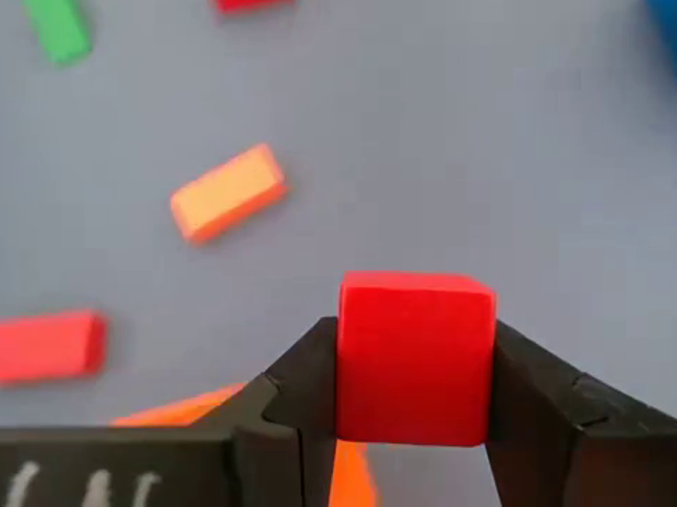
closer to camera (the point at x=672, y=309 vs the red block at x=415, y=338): The red block at x=415, y=338.
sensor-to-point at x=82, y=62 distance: 32.9 centimeters.
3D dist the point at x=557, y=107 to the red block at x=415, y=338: 24.1 centimeters.
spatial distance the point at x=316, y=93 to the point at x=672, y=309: 23.4 centimeters.
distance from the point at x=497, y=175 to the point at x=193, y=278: 18.0 centimeters.
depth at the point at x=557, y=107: 26.7 centimeters.
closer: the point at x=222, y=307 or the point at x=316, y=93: The point at x=222, y=307.
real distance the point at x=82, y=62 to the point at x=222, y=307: 21.9 centimeters.
